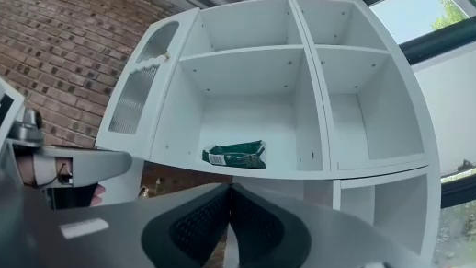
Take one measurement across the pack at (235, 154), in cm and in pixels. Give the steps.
Physical size: about 13.6 cm
Endpoints: (202, 154), (261, 154)
Size in the image = 261 - 202 = 59 px
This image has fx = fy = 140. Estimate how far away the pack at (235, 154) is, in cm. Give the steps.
Depth = focal length * physical size / size in the image = 140 * 13.6 / 59 = 32.3 cm
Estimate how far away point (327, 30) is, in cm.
49.9
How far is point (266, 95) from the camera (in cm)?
54.5
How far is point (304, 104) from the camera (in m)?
0.356
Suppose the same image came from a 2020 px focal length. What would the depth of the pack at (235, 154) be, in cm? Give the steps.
Depth = focal length * physical size / size in the image = 2020 * 13.6 / 59 = 465.6 cm
